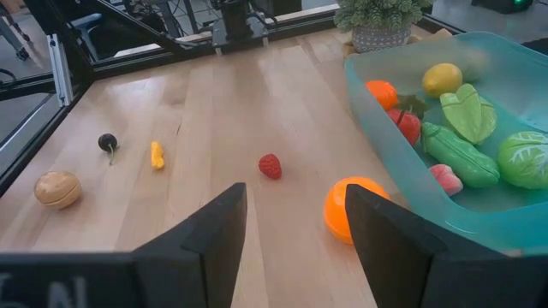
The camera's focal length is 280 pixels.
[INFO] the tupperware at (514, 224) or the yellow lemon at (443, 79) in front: The tupperware.
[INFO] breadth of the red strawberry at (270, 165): 2.4cm.
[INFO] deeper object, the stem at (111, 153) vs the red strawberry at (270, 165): The stem.
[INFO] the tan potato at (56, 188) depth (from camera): 30.4cm.
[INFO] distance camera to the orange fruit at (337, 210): 22.5cm.
